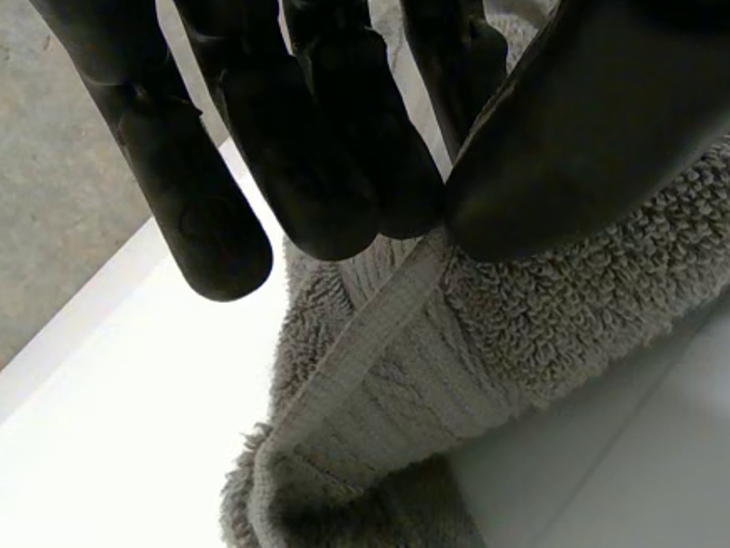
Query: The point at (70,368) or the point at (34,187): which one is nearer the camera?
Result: The point at (70,368)
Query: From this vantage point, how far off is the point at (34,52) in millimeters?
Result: ~546 mm
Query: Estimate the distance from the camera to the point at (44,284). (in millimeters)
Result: ~586 mm
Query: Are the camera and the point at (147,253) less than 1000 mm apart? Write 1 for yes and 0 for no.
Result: 1
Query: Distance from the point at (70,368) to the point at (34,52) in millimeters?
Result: ~257 mm
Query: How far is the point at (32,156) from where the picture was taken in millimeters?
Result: ~561 mm
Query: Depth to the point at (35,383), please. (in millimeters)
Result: ~513 mm
